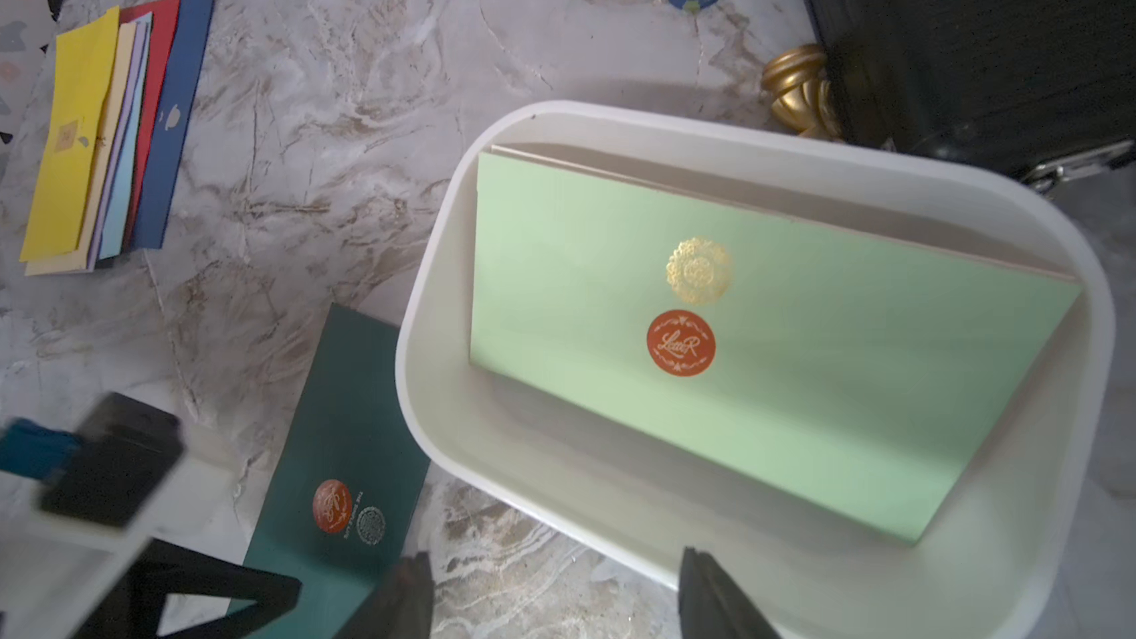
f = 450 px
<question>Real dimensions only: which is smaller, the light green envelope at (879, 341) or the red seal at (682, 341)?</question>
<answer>The red seal</answer>
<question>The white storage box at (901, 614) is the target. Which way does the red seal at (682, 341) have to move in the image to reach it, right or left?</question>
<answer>Right</answer>
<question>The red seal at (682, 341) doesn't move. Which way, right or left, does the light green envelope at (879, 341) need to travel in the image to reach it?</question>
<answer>Left</answer>
